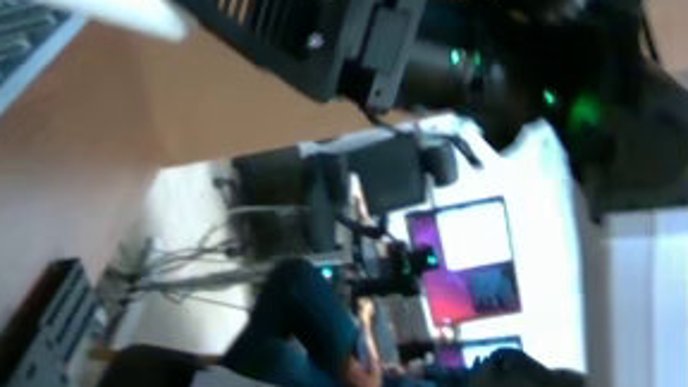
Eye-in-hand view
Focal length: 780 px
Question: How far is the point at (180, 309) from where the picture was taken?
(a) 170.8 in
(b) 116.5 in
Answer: b

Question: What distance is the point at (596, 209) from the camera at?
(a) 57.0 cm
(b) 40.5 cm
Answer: b

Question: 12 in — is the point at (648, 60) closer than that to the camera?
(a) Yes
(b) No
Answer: b

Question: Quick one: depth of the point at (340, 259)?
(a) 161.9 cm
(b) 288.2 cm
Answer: b

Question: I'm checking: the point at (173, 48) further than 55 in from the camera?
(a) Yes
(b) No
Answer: b

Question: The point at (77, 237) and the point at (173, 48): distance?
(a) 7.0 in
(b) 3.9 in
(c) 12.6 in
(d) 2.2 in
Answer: c

